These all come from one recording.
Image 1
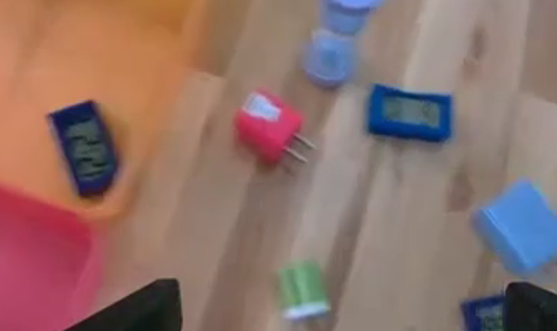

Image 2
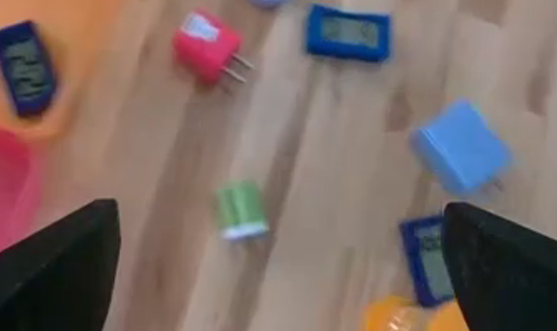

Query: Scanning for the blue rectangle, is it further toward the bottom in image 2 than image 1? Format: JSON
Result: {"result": "no"}
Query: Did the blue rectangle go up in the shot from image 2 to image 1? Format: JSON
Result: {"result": "no"}
